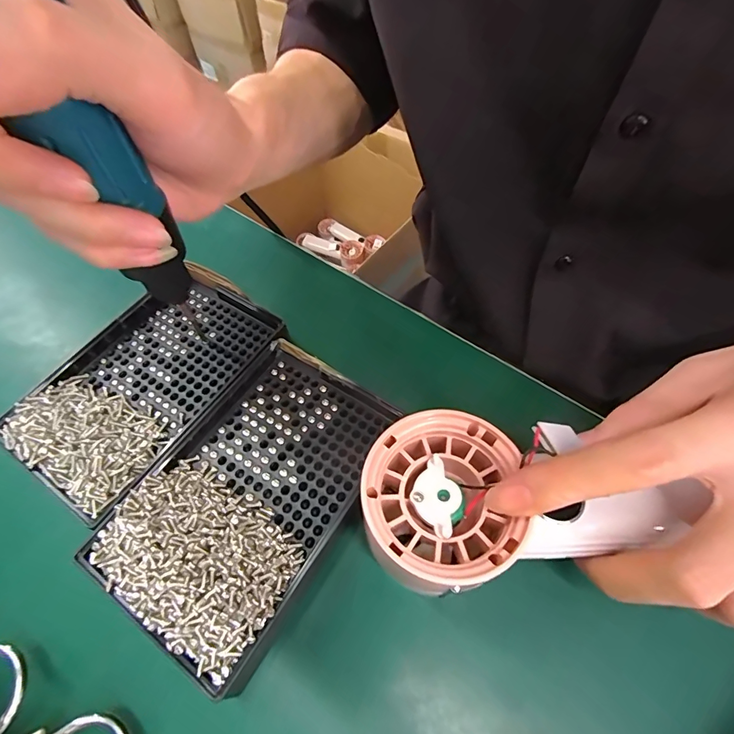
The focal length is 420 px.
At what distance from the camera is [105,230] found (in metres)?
0.142

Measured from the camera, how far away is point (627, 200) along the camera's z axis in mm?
214

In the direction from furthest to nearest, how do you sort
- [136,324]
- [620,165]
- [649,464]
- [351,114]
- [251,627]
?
[351,114] → [136,324] → [620,165] → [251,627] → [649,464]

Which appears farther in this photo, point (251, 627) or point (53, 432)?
point (53, 432)

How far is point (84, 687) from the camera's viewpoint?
0.595 feet

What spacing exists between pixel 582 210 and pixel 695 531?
16.6cm

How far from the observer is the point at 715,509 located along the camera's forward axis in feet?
0.444

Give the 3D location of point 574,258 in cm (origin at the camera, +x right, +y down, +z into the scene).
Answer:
(12.6, -6.6, 25.2)

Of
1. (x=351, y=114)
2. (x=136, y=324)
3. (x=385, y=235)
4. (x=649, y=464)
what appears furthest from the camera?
(x=385, y=235)

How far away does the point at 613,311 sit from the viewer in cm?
25.3

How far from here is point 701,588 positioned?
125mm

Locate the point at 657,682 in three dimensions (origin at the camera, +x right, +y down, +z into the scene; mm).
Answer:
(132, 144, 189)

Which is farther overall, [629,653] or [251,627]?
[629,653]

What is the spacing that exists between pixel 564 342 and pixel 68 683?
1.021 feet

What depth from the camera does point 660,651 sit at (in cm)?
20.0

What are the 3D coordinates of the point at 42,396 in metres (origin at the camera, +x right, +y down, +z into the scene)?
(-0.171, 0.016, 0.220)

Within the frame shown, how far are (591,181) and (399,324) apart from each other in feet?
0.445

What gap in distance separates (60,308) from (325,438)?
0.219 metres

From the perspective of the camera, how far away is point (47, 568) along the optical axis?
20.4cm

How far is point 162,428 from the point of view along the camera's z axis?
21.5 centimetres

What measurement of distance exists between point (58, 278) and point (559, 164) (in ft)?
1.106

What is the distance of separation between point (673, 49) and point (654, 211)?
76mm

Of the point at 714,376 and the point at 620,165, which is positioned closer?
the point at 714,376
